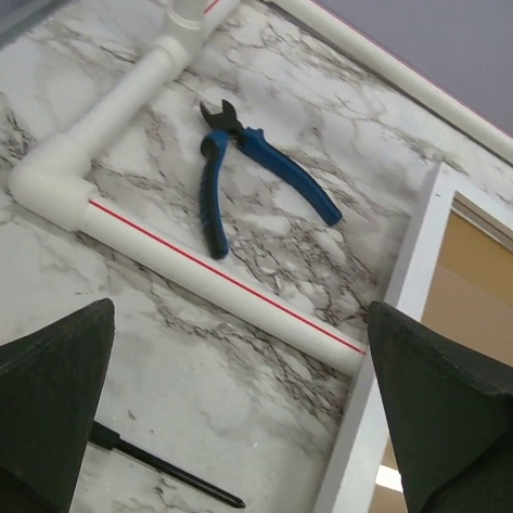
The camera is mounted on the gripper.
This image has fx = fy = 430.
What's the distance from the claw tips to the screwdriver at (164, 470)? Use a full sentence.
The gap between the jaw tips and the screwdriver at (164, 470) is about 13.5 centimeters.
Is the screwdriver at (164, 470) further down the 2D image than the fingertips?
Yes.
